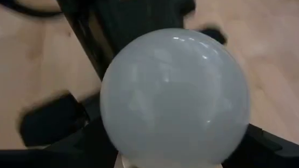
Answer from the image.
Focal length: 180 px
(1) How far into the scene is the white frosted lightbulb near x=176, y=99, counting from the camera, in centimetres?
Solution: 6.4cm.
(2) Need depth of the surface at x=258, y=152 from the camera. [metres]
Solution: 0.066m.
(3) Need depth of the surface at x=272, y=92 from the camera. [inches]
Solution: 9.6in.
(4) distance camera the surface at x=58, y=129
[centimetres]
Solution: 11.5cm.
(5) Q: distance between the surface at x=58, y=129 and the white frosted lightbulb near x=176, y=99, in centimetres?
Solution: 9.0cm.
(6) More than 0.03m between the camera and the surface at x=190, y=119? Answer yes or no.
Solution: Yes.
